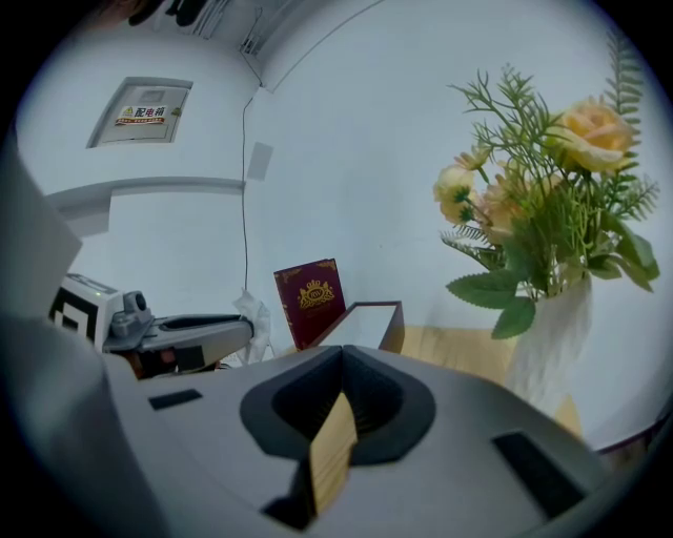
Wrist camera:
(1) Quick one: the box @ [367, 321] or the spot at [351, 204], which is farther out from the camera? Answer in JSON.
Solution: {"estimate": "spot at [351, 204]"}
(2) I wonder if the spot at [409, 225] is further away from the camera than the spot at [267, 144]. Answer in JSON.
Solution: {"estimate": false}
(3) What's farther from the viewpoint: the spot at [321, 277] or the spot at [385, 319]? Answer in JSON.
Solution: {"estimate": "spot at [321, 277]"}
